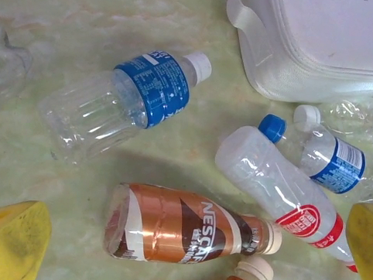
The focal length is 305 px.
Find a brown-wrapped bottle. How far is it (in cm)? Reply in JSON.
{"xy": [179, 224], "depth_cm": 22.9}
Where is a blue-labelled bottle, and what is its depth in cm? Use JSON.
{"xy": [125, 105], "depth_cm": 24.8}
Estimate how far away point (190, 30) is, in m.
0.37
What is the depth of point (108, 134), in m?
0.25
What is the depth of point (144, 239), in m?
0.21
